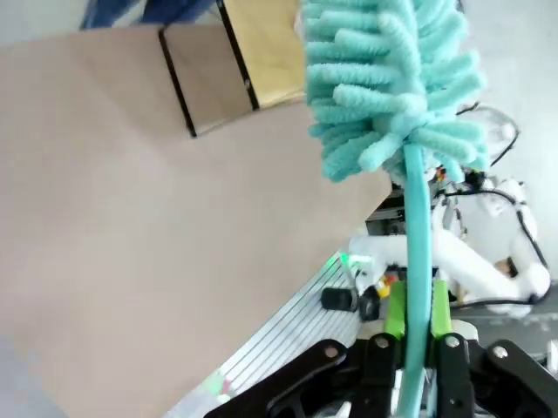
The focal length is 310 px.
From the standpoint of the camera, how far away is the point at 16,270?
26.2cm

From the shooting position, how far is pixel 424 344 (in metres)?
0.11

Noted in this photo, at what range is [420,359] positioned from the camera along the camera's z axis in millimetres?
108
